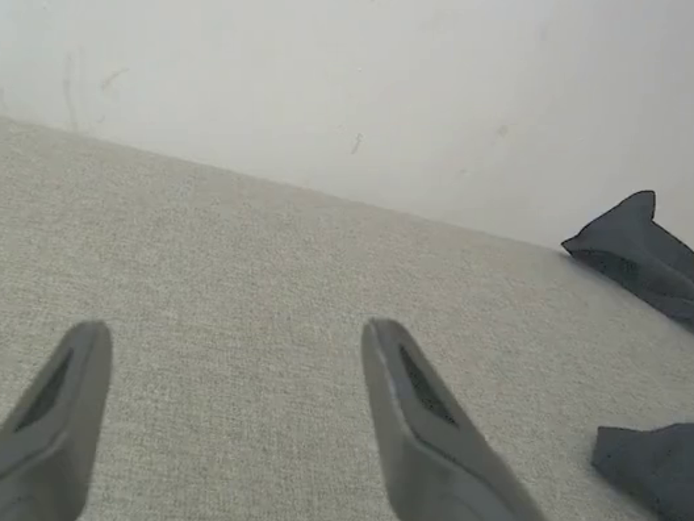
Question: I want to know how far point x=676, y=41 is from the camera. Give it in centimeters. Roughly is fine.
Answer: 59 cm

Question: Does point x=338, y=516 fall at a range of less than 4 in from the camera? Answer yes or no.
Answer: no

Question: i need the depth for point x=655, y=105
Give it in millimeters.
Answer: 627 mm

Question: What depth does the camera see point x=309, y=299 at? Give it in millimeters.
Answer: 320 mm

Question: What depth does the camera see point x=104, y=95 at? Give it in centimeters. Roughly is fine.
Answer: 55 cm

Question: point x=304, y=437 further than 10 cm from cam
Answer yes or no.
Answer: yes

